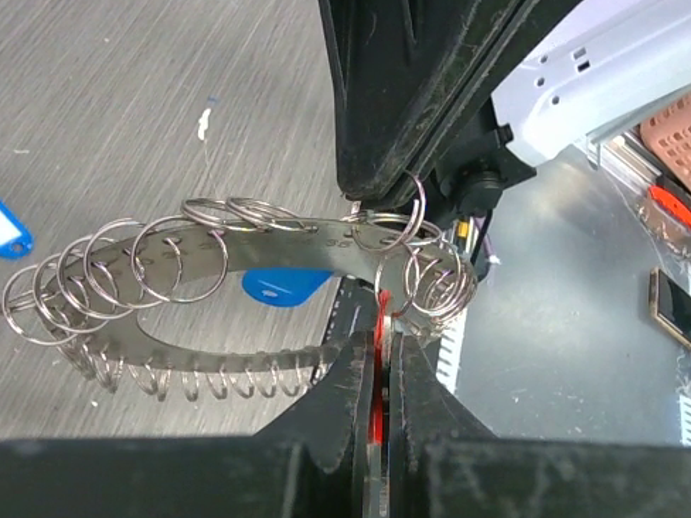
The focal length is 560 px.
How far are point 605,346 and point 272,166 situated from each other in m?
0.42

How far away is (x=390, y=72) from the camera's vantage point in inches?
5.34

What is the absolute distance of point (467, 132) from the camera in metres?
0.40

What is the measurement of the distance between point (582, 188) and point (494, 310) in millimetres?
270

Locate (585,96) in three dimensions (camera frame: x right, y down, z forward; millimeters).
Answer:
(157, -106, 355)

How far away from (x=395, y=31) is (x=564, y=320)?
1.706 ft

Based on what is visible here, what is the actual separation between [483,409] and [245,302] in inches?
9.13

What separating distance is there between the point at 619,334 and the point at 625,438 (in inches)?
4.86

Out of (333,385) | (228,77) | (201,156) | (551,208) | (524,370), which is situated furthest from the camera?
(551,208)

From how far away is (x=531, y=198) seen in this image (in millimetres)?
641

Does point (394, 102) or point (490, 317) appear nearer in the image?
point (394, 102)

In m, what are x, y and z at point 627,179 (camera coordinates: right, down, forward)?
(0.407, -0.116, 0.775)

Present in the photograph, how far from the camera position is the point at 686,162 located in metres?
0.83

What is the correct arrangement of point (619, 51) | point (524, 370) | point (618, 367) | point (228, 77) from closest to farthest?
point (619, 51)
point (228, 77)
point (524, 370)
point (618, 367)

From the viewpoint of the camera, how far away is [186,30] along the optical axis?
1.594ft

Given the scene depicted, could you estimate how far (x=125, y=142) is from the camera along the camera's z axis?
419mm

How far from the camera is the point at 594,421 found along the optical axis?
550 millimetres

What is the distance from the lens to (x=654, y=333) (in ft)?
2.19

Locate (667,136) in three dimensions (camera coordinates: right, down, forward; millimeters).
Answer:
(485, -185, 806)

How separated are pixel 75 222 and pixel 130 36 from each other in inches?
6.76

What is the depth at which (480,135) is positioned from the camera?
1.299 ft

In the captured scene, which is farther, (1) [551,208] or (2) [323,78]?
(1) [551,208]
